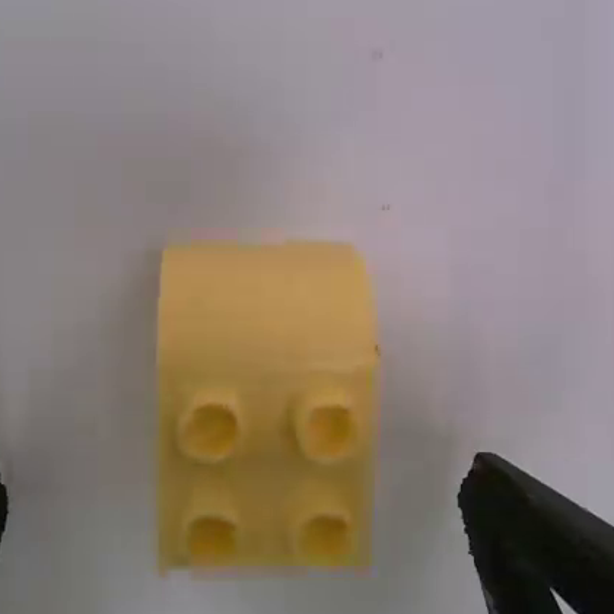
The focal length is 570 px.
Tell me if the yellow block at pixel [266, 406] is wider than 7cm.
no
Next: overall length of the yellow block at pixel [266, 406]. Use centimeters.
4.6cm
